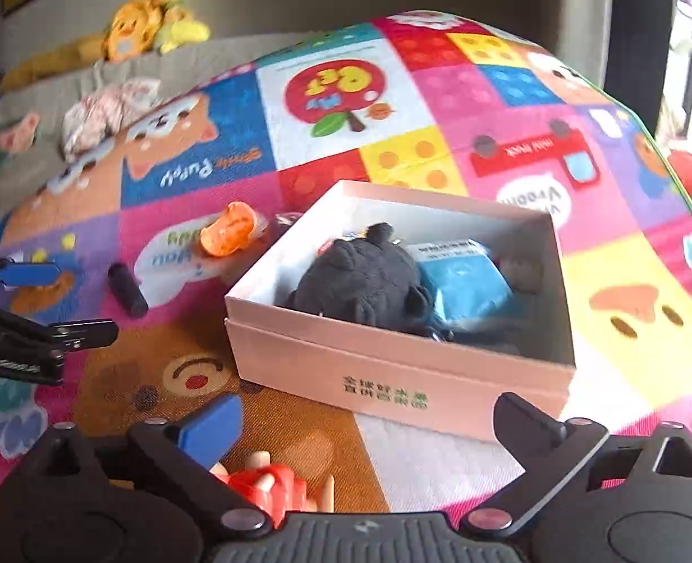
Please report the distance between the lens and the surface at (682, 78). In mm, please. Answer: 2367
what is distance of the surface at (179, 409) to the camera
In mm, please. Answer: 253
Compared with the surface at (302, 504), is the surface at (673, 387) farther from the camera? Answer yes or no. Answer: Yes
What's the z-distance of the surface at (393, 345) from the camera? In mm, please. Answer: 214
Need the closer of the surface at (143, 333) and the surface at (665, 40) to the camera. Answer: surface at (143, 333)
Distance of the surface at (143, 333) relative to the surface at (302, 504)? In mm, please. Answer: 220
